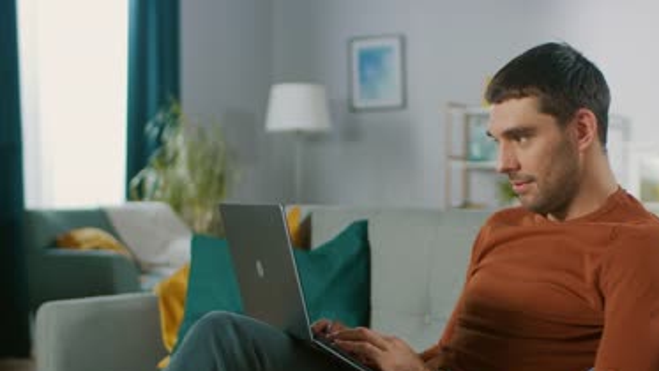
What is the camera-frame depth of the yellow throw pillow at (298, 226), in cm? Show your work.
Edge pixels: (292, 205), (301, 247)
Actual span parallel to the image plane ≈ 11.3 cm
Span in pixels = √((301 − 292)² + (247 − 205)²) = 43 px
Focal length ≈ 980 px
Distance = focal length × actual span / span in pixels = 980 × 11.3 / 43 = 257.5 cm
